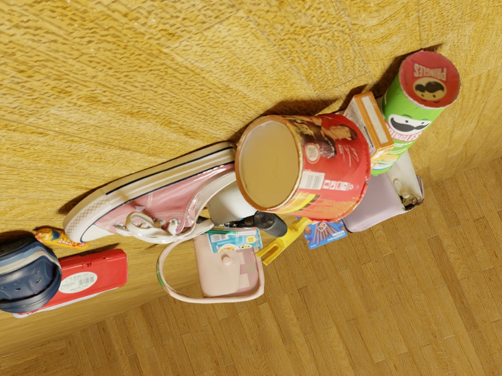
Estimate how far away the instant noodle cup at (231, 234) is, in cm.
113.5
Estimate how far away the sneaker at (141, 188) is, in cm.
64.6
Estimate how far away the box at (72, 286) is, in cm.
96.1
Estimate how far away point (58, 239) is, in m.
0.742
